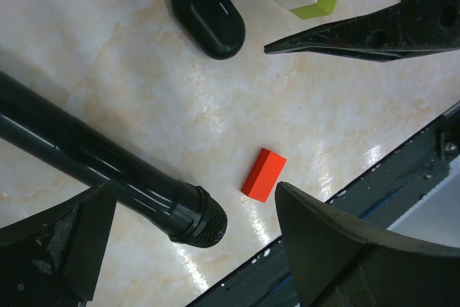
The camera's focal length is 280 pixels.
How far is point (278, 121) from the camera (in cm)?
27.7
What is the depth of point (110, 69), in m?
0.200
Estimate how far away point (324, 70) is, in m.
0.282
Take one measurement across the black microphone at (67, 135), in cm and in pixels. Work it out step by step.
Actual span ≈ 3.3 cm
Opposite edges: (50, 164), (77, 119)
Span in the image = √((77 - 50)² + (164 - 119)²) = 52 px
